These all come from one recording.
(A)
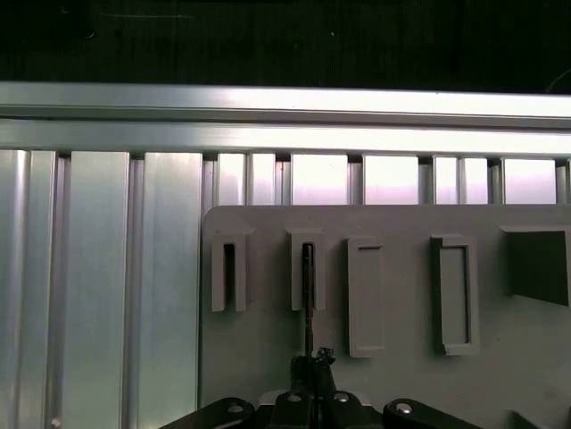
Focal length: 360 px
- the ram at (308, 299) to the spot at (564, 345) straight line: 14.3 centimetres
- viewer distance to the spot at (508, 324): 18.7 centimetres
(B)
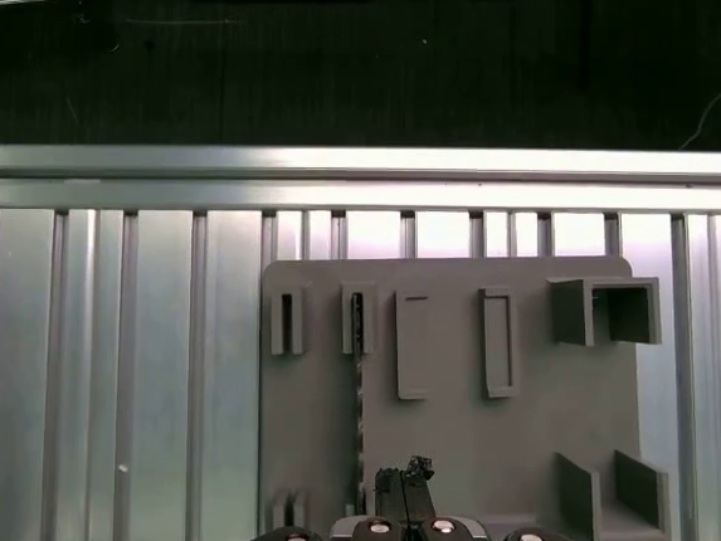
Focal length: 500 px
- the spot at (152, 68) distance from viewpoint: 110.1 centimetres
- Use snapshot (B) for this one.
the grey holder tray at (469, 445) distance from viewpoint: 27.1 centimetres
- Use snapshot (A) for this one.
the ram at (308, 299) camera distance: 16.8 centimetres
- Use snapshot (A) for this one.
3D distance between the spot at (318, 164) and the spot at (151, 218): 9.4 centimetres
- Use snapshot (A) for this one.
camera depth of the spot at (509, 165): 19.7 centimetres
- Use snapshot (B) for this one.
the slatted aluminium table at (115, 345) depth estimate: 27.8 centimetres
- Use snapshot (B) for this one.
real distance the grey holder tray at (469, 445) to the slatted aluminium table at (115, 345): 20.4 centimetres
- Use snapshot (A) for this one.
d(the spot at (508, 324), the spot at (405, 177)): 9.6 centimetres
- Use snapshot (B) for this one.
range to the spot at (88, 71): 110.0 centimetres
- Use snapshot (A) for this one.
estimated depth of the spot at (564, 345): 18.7 centimetres
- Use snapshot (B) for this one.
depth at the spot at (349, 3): 112.7 centimetres
